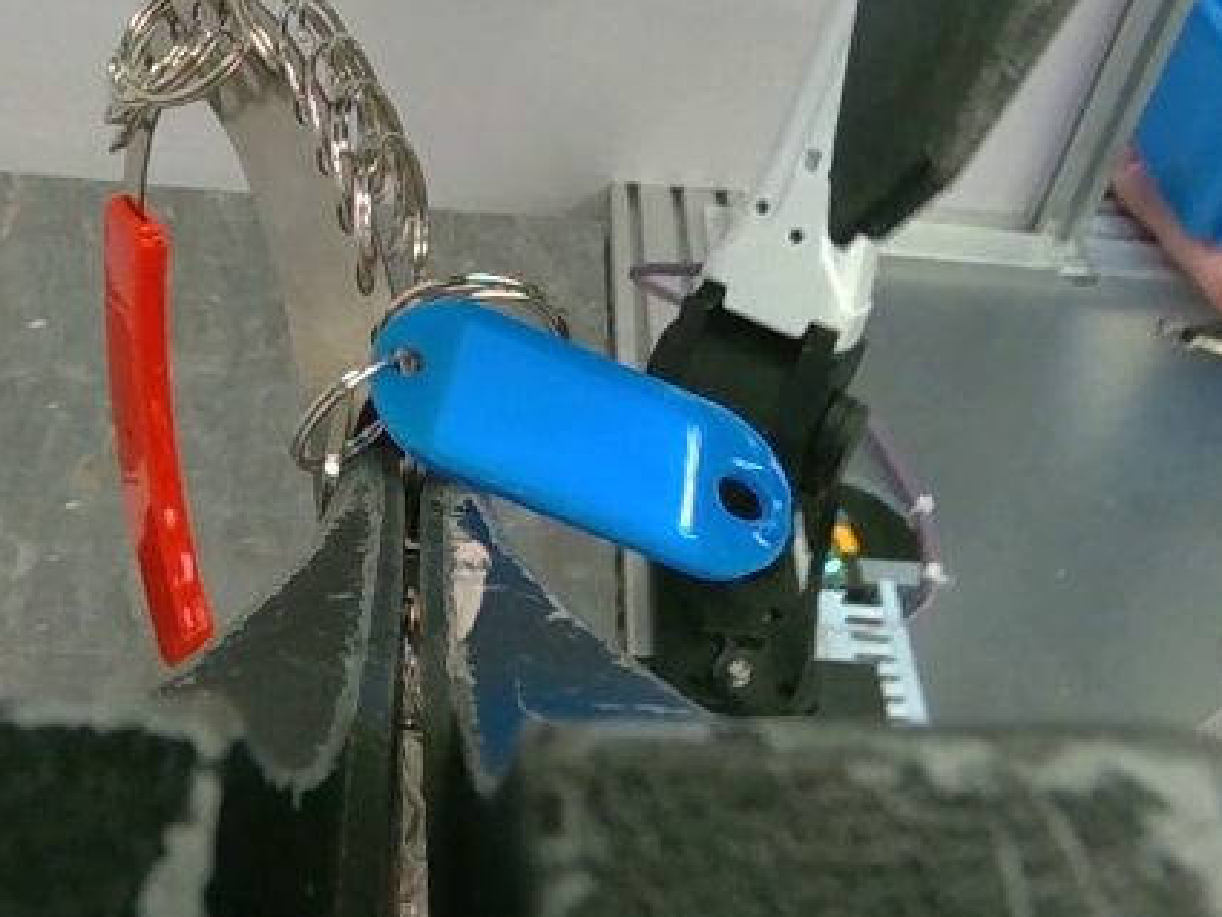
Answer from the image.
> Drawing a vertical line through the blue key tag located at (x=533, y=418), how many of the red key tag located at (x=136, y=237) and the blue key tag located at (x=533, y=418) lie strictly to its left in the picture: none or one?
one
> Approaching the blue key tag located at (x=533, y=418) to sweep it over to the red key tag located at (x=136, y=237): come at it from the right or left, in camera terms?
right
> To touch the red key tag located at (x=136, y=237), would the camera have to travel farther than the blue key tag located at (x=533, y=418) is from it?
yes
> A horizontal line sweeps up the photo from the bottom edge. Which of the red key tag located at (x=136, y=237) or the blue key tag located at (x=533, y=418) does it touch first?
the blue key tag
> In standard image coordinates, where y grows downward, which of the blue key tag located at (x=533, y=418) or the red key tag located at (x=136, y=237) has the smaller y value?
the red key tag
